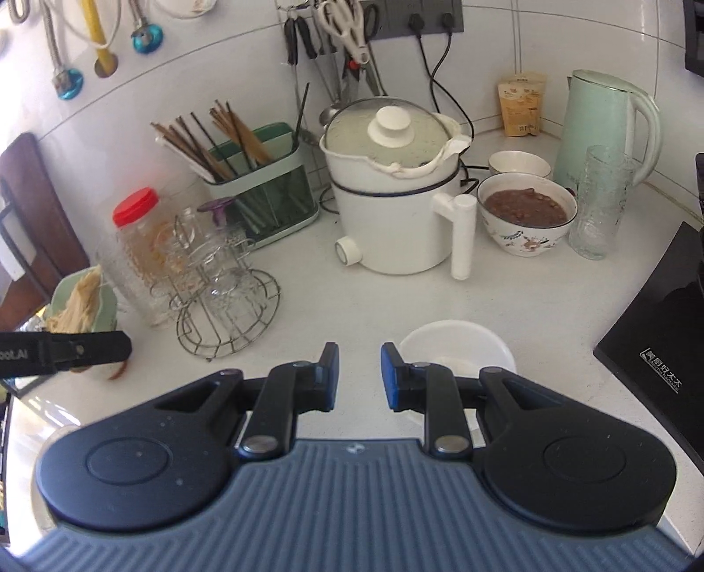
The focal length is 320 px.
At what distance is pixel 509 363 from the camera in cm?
27.1

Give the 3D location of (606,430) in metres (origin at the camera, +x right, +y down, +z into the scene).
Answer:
(0.054, 0.035, 0.048)

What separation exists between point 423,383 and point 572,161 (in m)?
0.561

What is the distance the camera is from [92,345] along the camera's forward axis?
126mm

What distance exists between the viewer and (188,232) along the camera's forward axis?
39.4cm

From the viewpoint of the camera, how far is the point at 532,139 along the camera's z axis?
72.9 cm

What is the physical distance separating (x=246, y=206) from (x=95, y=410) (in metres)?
0.418

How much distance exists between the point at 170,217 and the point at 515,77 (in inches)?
33.60

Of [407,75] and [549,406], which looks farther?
[407,75]

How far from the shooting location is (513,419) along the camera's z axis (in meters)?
0.060

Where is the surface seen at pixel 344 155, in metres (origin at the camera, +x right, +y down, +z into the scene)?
(-0.013, -0.124, 0.340)

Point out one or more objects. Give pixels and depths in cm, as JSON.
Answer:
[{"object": "white electric pot", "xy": [396, 211], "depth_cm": 36.7}, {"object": "green chopstick holder", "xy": [263, 193], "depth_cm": 50.4}, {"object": "red-capped jar", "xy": [136, 229], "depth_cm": 42.7}, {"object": "white countertop", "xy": [307, 299], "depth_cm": 44.4}, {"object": "smaller white bowl", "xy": [519, 163], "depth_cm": 52.6}, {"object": "empty white bowl", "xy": [457, 352], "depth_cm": 32.4}]

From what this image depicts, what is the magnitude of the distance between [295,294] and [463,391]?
388mm

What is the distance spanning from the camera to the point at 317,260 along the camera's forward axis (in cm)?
50.2

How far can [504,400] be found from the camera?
2.74 inches

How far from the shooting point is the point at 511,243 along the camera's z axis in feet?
1.325

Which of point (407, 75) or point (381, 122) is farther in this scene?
point (407, 75)

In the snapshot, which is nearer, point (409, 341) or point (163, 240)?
point (409, 341)
